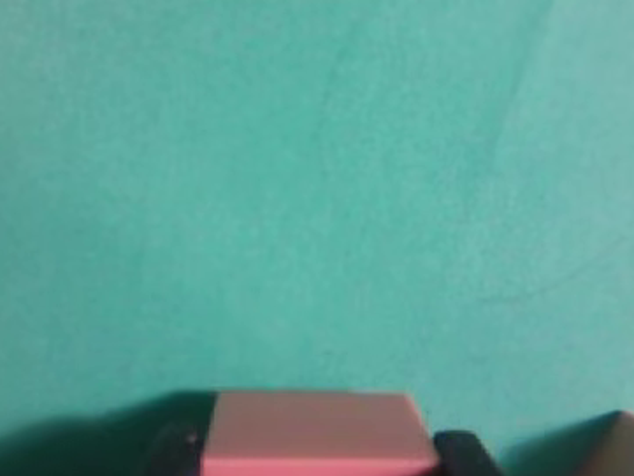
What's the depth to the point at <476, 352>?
Close to 15.1 cm.

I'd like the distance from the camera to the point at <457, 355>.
Roughly 15.1 cm.

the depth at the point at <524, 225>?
It's roughly 15.1 cm from the lens.

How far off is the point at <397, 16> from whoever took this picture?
It's about 14.8 cm away.

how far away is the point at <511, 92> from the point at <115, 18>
Straight line: 6.9 cm.

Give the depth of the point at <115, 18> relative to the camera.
The camera is 14.6 cm from the point at <115, 18>.

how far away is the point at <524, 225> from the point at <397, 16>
Straight line: 4.2 cm.

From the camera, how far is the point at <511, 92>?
I'd say 14.9 cm.

